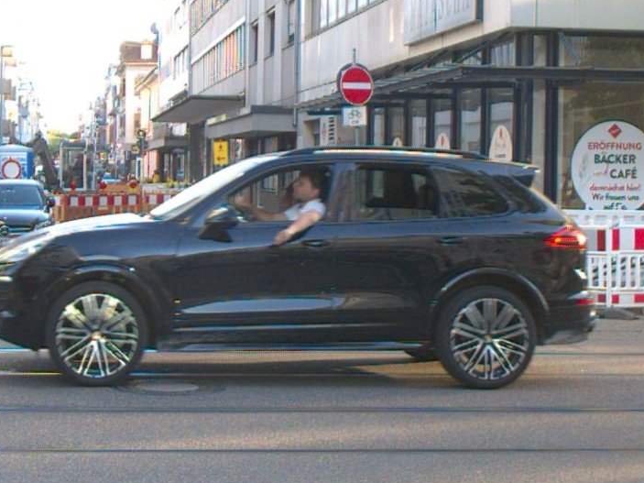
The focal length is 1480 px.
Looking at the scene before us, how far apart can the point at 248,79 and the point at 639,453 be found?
151ft

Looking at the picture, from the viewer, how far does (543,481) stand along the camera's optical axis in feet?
25.3

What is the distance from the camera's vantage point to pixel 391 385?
35.9 ft

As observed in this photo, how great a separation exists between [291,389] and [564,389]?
201cm

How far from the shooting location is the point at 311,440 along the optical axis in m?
8.82

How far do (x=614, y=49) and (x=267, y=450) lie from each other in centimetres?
1974

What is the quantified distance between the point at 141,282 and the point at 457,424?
8.61 feet

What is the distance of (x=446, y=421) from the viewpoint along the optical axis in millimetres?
9580

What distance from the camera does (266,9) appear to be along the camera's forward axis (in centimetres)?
4948

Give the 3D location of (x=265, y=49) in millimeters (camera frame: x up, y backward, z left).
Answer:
(6176, -49612, 1901)

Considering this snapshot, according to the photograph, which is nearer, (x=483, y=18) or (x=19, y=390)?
(x=19, y=390)

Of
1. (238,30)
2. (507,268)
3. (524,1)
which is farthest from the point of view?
(238,30)

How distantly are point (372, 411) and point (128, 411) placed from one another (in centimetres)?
162

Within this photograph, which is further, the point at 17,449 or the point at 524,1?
the point at 524,1

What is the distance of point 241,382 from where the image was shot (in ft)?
35.7

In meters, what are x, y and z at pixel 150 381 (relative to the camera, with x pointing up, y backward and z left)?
(-0.97, -10.70, 1.24)

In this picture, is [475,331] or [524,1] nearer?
[475,331]

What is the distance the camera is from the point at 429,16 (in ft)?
89.4

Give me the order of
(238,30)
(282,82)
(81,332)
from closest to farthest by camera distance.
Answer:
(81,332) < (282,82) < (238,30)

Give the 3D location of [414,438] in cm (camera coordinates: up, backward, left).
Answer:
(-112, -894, -54)

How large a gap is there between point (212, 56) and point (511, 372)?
58.9 m

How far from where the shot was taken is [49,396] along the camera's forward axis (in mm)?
10019

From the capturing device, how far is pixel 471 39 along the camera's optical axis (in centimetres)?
2533
